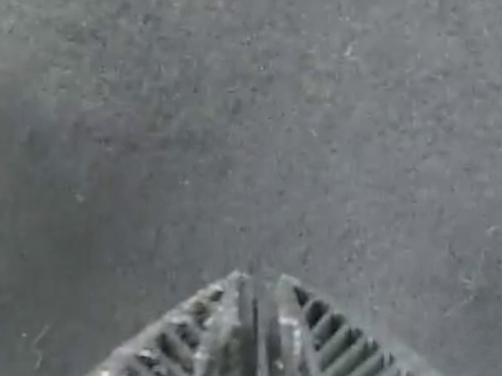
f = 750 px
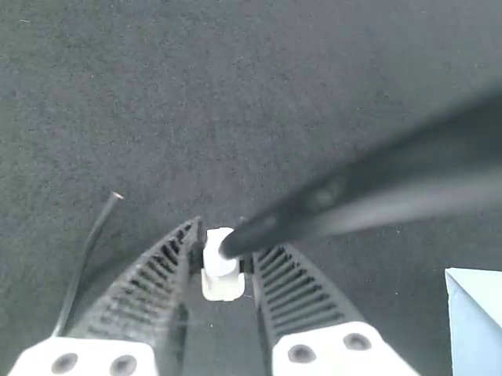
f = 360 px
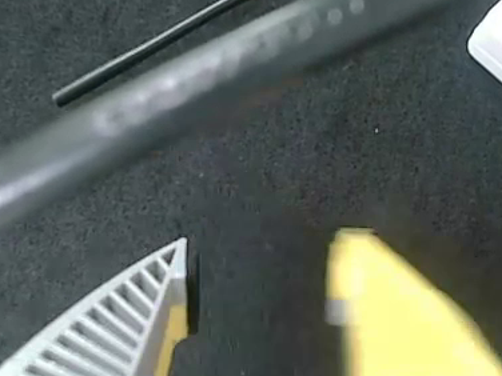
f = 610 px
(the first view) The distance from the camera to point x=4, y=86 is 22.0 cm.
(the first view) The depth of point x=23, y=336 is 20.3 cm.
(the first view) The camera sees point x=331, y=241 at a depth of 20.0 cm.
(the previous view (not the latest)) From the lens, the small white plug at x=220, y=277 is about 11.3 cm away.
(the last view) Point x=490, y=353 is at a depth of 15.0 cm.
